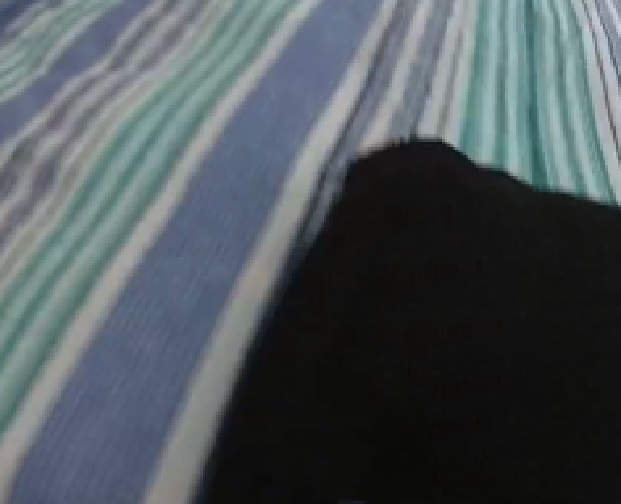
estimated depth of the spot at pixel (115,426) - 7.7 in
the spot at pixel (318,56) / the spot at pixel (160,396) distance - 11.4 in
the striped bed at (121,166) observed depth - 12.5 in
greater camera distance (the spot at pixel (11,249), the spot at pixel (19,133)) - the spot at pixel (19,133)
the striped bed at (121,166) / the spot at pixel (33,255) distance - 3.0 in
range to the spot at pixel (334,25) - 17.2 in
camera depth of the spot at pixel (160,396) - 8.1 in
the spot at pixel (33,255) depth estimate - 10.7 in
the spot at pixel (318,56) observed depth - 15.8 in
